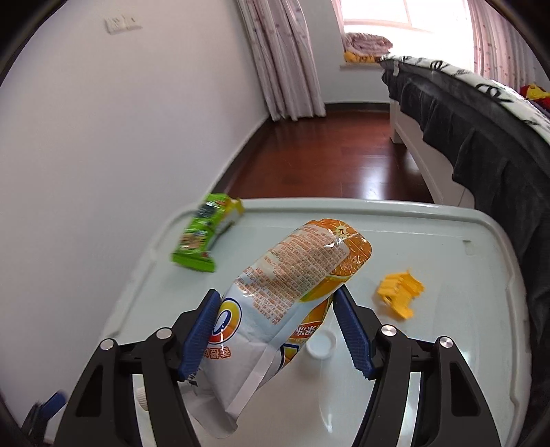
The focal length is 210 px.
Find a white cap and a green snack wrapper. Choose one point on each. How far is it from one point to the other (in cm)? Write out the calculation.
White cap: at (321, 346), depth ≈ 19.6 cm
Green snack wrapper: at (203, 234), depth ≈ 29.3 cm
Offset across the image ≈ 19.2 cm
Depth offset = 29.3 - 19.6 = 9.7 cm
Straight-line distance = √(offset across the image² + depth offset²) = √(19.2² + 9.7²) = 21.5 cm
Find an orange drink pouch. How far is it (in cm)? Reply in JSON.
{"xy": [289, 296], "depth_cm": 10.1}
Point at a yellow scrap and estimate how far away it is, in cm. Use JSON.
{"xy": [400, 296], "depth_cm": 19.2}
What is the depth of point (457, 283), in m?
0.188
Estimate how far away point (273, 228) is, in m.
0.320
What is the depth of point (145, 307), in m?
0.276
